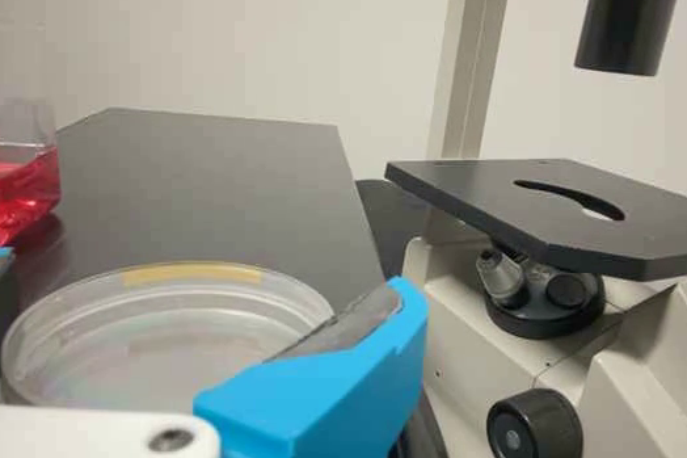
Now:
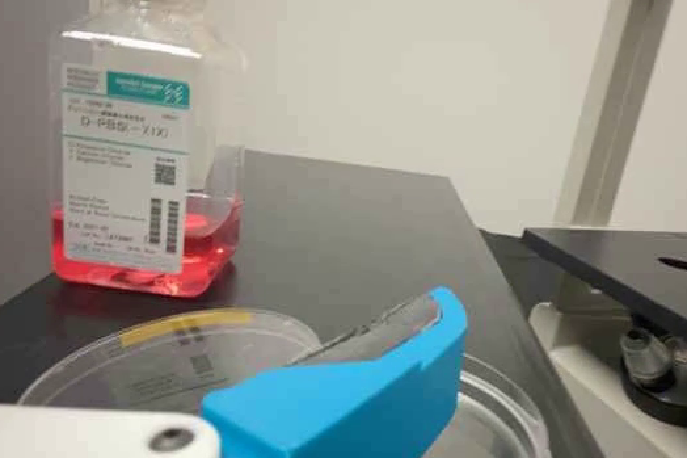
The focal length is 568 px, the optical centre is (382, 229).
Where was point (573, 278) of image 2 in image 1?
[440, 210]
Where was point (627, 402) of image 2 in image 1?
[489, 323]
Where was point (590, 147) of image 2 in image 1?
[451, 78]
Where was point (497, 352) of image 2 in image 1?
[334, 280]
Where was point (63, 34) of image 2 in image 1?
out of view
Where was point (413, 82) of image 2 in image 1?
[304, 32]
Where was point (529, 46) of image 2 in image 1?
out of view
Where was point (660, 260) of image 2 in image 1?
[515, 183]
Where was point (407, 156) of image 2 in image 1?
[305, 112]
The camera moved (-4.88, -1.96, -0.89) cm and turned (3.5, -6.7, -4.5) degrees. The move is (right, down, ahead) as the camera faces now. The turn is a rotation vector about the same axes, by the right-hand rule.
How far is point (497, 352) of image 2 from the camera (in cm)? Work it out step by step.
Same point in image 1: (334, 280)
Lens distortion: small
Corrected for the turn = (334, 280) rotated by (-3.5, 6.7, 4.5) degrees = (395, 314)
Parallax in x = 395 - 497 = -102 px
Pixels from centre = 395 - 382 = 13 px
Depth = (focal length * move right - pixels from centre * move ahead) / parallax = (568 * (-4.88) - 13 * (-0.89)) / (-102) = (-2771.84 - (-11.57)) / (-102) = -2760.27 / (-102) = 27.1 cm
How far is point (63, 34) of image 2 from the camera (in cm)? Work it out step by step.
Same point in image 1: out of view, so can't triangulate
Estimated depth ~ 24.5 cm
